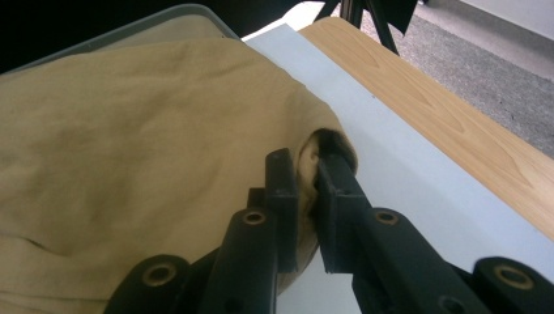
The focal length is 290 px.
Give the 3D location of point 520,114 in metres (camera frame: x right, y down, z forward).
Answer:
(0.931, -0.160, 1.075)

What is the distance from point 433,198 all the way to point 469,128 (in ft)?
0.405

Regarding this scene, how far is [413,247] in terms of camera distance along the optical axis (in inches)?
2.30

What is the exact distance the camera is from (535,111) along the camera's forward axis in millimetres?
1076

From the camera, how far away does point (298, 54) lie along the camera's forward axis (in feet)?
1.310

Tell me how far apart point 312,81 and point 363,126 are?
0.306 ft

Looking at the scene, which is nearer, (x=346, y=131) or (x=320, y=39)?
(x=346, y=131)

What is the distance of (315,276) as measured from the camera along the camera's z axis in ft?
0.782

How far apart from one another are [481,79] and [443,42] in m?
0.270

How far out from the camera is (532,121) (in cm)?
105.6

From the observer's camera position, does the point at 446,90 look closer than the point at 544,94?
Yes

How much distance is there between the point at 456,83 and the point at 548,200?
43.41 inches

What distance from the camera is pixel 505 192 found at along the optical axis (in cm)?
28.1

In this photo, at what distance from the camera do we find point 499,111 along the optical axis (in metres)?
1.091

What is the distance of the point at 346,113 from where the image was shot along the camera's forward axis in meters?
0.333

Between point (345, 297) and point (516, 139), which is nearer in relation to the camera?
point (345, 297)

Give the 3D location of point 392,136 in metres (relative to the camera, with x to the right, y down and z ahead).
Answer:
(0.126, -0.022, 0.309)

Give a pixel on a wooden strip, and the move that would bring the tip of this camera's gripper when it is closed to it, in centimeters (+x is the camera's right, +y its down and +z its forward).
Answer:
(443, 111), offset (19.6, -6.1, 23.4)

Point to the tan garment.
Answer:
(131,151)
